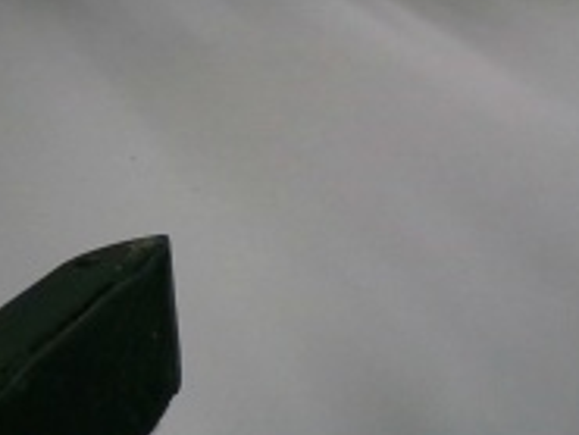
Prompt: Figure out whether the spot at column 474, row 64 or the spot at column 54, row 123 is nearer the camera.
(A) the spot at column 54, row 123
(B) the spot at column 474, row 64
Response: B

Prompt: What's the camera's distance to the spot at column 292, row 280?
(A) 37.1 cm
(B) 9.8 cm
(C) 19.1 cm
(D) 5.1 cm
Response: C

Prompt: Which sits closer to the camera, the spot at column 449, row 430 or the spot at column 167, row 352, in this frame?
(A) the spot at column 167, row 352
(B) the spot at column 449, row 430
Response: A

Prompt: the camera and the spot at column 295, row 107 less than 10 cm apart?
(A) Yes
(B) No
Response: B

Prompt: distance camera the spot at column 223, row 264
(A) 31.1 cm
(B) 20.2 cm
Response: B

